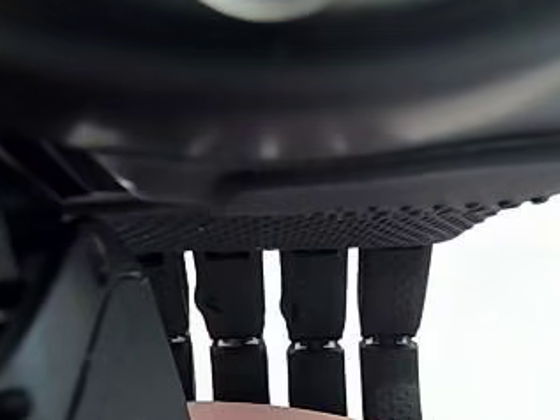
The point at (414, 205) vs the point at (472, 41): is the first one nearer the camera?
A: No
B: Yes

A

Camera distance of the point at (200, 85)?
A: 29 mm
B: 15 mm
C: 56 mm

C

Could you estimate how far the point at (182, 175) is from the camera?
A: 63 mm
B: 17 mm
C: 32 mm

A

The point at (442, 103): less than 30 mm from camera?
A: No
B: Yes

A

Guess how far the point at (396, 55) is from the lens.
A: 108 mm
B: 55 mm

B

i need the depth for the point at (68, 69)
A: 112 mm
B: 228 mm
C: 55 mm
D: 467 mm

C

